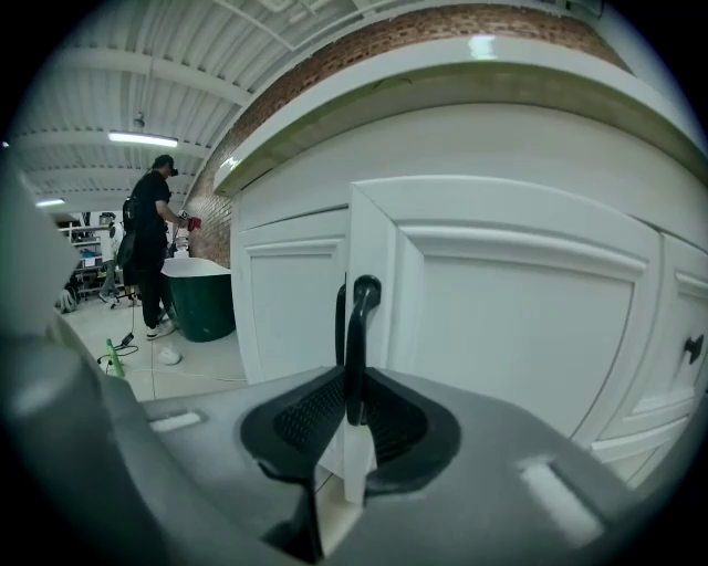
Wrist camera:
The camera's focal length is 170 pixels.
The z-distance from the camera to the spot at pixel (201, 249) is 202.0 centimetres.
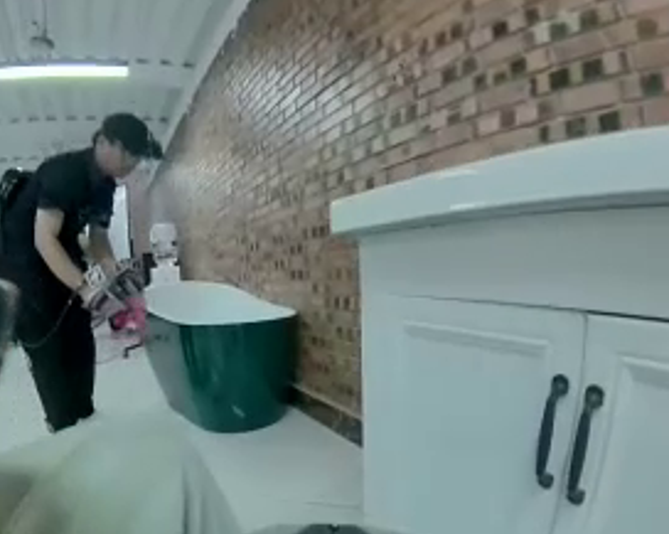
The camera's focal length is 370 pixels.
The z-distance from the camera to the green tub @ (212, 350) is 151.2 centimetres.
